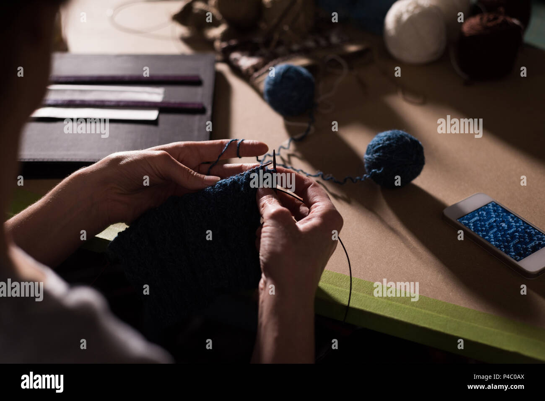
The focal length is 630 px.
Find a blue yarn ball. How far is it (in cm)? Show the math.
Location: (394, 158)
Edge pixels: (365, 166), (423, 150)
Apparent size = sqrt((423 - 365)^2 + (166 - 150)^2) = 60 px
True size: about 7.2 cm
Distance = focal length * true size / apparent size = 630 * 7.2 / 60 = 75.6 cm
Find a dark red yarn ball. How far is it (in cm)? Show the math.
Location: (489, 45)
Edge pixels: (470, 77), (507, 16)
Apparent size = sqrt((507 - 470)^2 + (77 - 16)^2) = 71 px
True size: about 10.5 cm
Distance = focal length * true size / apparent size = 630 * 10.5 / 71 = 93.2 cm
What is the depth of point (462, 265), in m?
0.686
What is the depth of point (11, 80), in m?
0.476
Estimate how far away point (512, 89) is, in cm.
93.8
